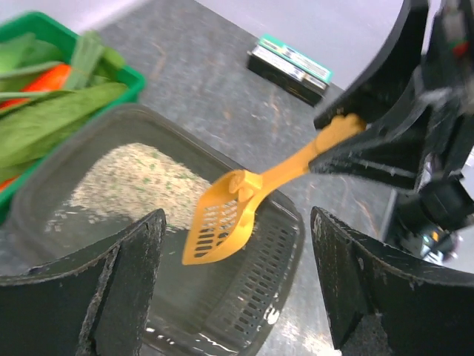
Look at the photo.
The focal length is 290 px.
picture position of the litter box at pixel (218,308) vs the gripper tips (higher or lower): lower
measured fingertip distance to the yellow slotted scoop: 200 millimetres
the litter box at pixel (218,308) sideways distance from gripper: 26 millimetres left
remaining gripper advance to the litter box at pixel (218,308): 25 millimetres
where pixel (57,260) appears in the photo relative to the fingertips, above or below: below
